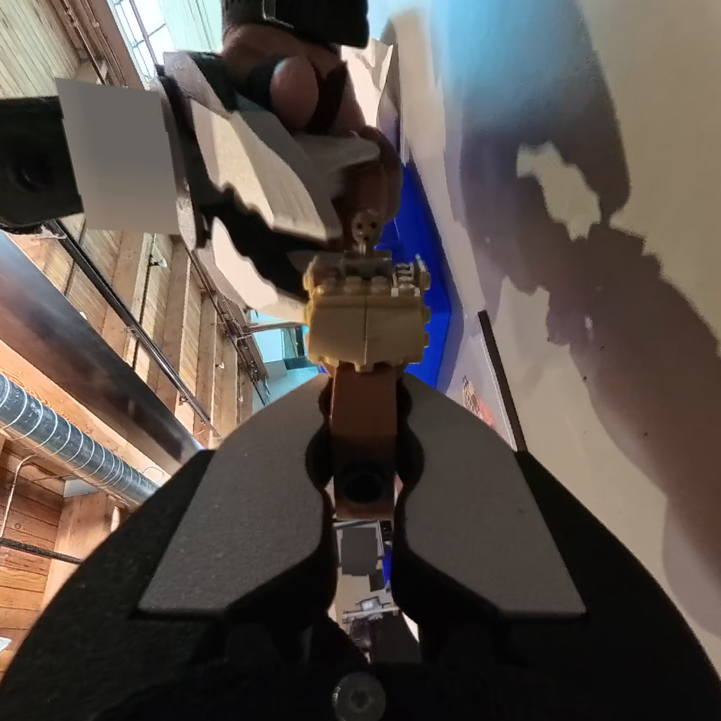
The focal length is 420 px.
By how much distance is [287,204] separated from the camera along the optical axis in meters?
0.14

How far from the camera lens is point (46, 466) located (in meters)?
3.40

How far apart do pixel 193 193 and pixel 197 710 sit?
0.21m

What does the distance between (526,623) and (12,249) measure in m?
2.75

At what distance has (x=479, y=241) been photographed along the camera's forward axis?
24.4cm

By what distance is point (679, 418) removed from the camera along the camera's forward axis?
108 millimetres

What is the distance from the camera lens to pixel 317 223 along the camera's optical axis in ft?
0.45

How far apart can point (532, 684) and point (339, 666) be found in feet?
0.08

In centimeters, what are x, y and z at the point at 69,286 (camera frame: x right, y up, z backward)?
(-279.5, 66.4, -422.9)

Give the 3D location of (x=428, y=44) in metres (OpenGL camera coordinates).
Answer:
(0.045, 0.202, -0.304)

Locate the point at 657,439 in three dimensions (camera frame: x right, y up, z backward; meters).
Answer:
(0.084, -0.023, -0.116)

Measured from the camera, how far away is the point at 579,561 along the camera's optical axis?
6.5 centimetres

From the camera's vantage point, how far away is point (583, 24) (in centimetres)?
13.8

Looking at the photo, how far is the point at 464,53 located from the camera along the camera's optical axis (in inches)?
9.45

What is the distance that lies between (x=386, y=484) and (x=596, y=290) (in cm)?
9.6

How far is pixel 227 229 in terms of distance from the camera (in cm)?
19.0
